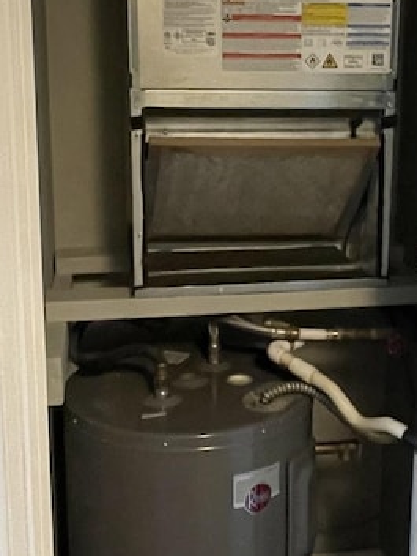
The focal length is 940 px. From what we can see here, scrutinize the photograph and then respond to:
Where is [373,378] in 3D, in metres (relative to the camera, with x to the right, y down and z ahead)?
(0.41, 0.25, 2.31)

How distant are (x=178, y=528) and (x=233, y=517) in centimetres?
10

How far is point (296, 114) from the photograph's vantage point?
1681mm

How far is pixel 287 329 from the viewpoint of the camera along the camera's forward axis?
188cm

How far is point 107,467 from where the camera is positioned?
168 centimetres

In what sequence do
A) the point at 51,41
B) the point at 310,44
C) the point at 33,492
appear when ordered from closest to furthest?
the point at 33,492 < the point at 310,44 < the point at 51,41

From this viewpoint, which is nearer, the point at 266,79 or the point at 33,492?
the point at 33,492

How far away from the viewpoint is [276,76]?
5.33 ft

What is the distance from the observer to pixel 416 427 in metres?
2.09

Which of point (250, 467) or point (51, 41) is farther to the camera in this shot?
point (51, 41)

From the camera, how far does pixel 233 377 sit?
5.99ft

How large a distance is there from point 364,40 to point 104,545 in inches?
39.7

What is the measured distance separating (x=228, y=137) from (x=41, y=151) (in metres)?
0.36

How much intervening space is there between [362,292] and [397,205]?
0.42 meters

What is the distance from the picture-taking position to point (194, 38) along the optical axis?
1596 millimetres

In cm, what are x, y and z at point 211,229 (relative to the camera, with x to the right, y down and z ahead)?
(1, -9, 178)

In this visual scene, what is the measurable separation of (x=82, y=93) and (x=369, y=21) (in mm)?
688

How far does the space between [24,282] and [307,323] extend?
1.03 m

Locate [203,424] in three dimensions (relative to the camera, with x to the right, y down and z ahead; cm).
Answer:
(-1, 25, 167)

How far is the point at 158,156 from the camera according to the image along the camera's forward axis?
1.65 m

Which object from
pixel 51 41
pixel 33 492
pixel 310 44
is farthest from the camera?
pixel 51 41

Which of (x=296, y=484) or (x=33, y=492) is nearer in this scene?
(x=33, y=492)

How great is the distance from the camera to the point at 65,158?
81.4 inches
